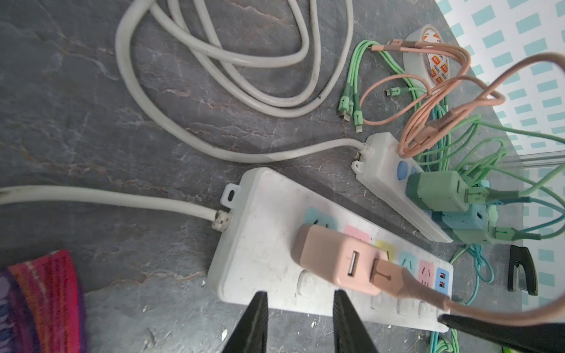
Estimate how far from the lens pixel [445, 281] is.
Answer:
It's 26.4 centimeters away.
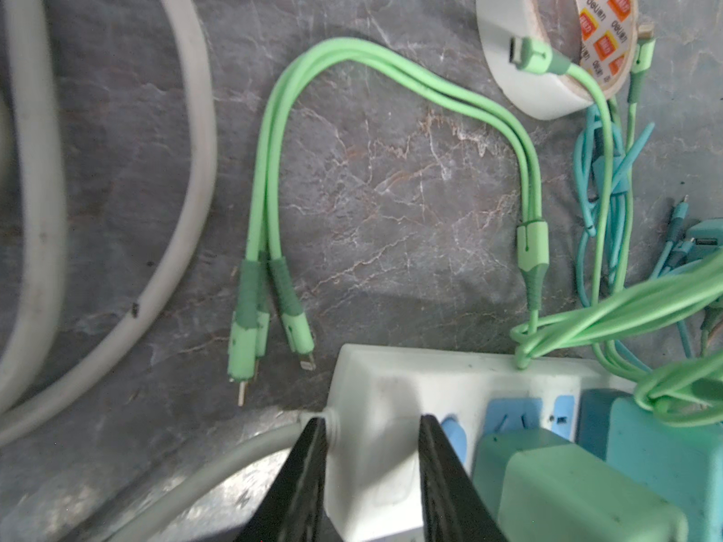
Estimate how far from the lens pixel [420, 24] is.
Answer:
It's 12.1 centimeters away.
